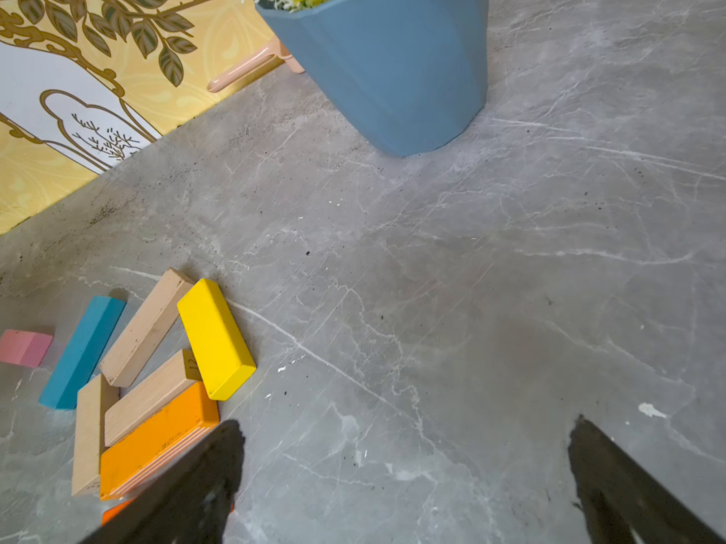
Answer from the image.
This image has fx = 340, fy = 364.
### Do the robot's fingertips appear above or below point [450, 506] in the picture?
The robot's fingertips appear above point [450, 506] in the picture.

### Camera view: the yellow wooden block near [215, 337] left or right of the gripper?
Going by the photo, left.

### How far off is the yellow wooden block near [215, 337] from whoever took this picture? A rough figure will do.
It's roughly 244 millimeters from the lens.

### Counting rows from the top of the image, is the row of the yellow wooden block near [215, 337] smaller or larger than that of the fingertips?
The row number is smaller for the yellow wooden block near [215, 337].

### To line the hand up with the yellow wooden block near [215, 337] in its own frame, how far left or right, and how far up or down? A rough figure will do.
You'd move 135 millimeters left and 75 millimeters down.

